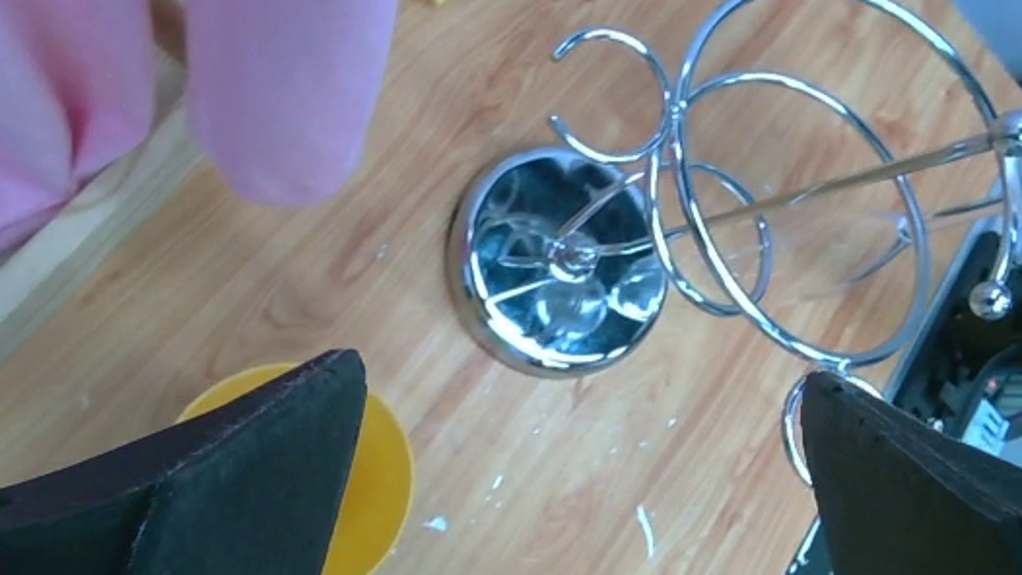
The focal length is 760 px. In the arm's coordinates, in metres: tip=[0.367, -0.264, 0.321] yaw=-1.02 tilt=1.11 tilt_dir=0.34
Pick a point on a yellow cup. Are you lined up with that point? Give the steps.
Yellow cup: pixel (368, 525)
Going straight down, the gripper lands at: (366, 405)
Error right in the image ≈ -0.016 m
Error up in the image ≈ -0.048 m
Image right, in the arm's axes = (cos(yaw), sin(yaw)) = (cos(-1.02), sin(-1.02)) = (0.523, -0.852)
Image up, in the arm's axes = (-sin(yaw), cos(yaw)) = (0.852, 0.523)
Move = error right * image right + error up * image up = -0.016 * (0.523, -0.852) + (-0.048) * (0.852, 0.523) = (-0.049, -0.011) m
Goal = tip + move = (0.367, -0.264) + (-0.049, -0.011) = (0.318, -0.275) m
Distance to move = sqrt((-0.049)^2 + (-0.011)^2) = 0.050 m
Lined up (within 0.02 m)? 0.050 >= 0.02, so no
